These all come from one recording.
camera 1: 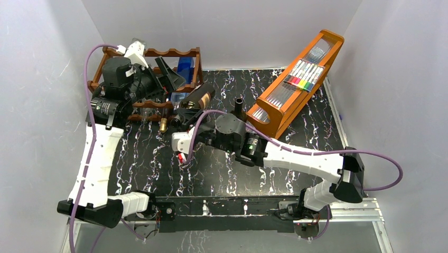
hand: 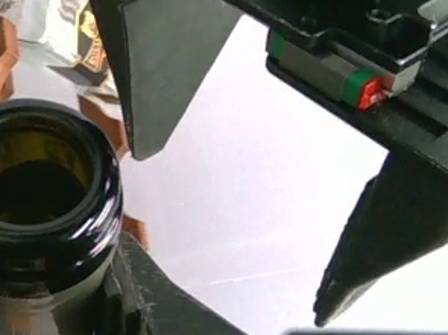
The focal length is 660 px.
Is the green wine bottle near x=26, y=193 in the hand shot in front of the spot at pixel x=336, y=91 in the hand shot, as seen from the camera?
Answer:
yes
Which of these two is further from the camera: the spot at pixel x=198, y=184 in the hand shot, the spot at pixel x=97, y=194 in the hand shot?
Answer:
the spot at pixel x=198, y=184 in the hand shot
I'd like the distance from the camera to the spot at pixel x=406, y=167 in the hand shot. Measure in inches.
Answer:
6.1 in
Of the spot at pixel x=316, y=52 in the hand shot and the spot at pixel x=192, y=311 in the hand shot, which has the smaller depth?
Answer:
the spot at pixel x=192, y=311 in the hand shot
